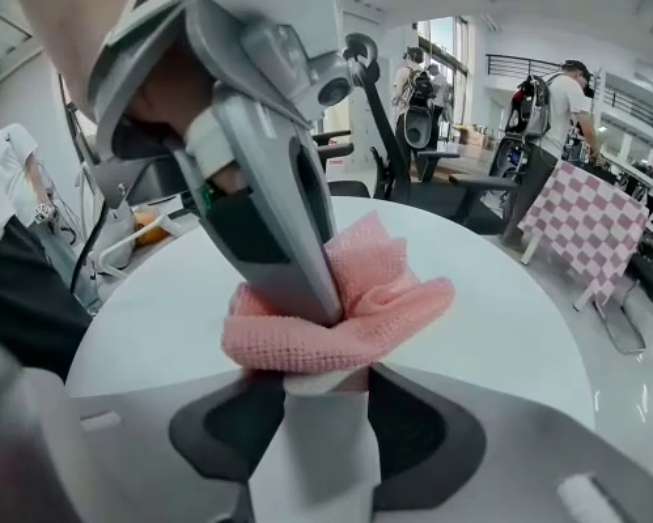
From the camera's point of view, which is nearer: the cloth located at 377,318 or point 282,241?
point 282,241
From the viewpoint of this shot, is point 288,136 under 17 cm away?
yes
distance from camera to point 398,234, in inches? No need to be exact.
about 9 in
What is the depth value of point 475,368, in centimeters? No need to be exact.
about 10 cm
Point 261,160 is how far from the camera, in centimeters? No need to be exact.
about 6 cm
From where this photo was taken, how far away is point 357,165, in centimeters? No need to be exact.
about 293 cm
